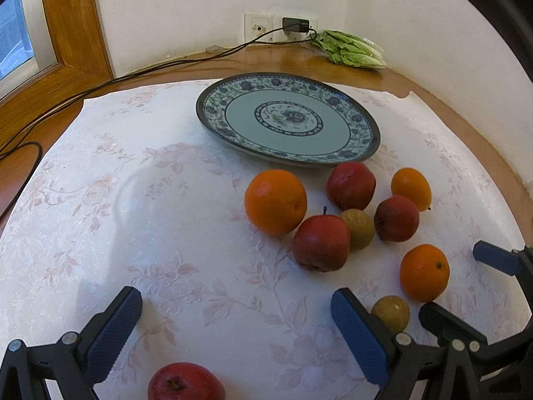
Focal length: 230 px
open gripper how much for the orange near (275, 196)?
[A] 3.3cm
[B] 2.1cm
[A] 3.3cm
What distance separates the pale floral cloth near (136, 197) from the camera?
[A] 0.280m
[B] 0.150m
[B] 0.150m
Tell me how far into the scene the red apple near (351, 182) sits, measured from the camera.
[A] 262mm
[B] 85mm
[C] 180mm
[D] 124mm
[D] 124mm
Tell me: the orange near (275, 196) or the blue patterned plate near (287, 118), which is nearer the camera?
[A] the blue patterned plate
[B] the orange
[B] the orange
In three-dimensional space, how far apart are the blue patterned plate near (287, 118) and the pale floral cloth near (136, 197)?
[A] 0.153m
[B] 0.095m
[A] 0.153m
